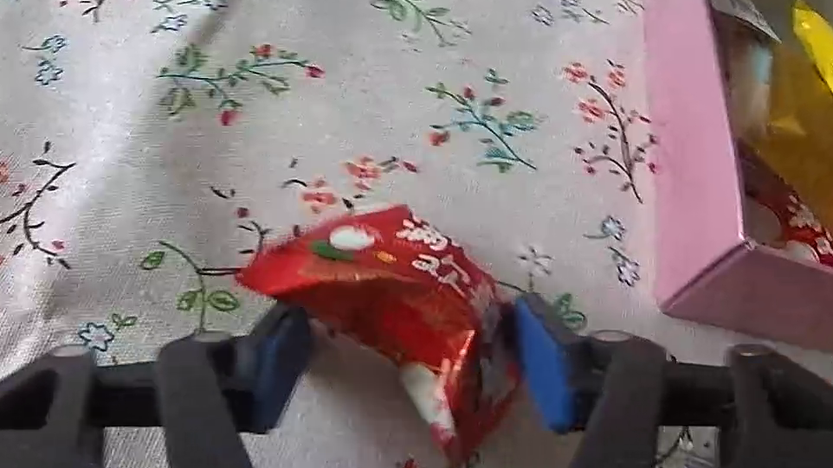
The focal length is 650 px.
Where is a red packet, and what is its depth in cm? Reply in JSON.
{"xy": [398, 286], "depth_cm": 13.9}
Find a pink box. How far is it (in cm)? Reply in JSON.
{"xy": [720, 278], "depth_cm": 16.0}
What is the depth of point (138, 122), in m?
0.18
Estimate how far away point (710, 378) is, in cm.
9.1
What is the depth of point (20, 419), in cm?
7.4
